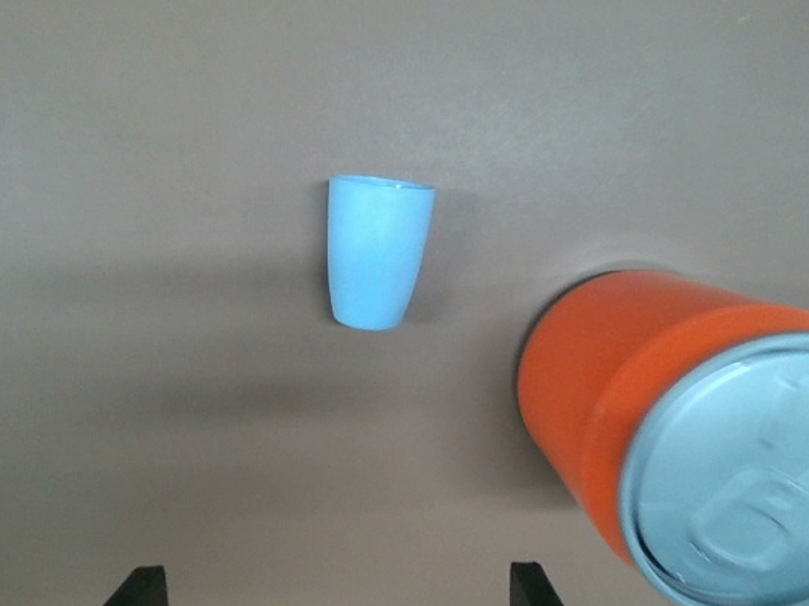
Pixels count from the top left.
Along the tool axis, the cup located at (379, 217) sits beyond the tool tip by 0.244 m.
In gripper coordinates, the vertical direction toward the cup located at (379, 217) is up.
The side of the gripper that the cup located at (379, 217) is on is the right.
